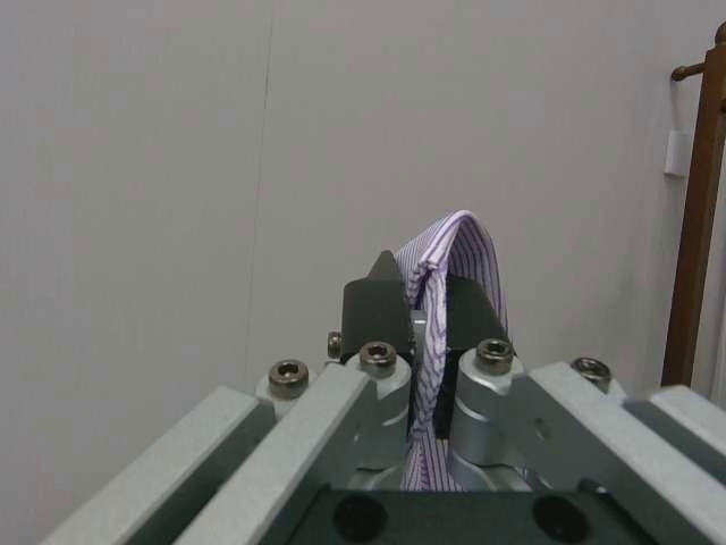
the surface at (488, 215) depth (cm)	67.5
the surface at (267, 357) camera distance (cm)	52.0
est. distance the surface at (267, 357) to the surface at (488, 215) (cm)	38.4
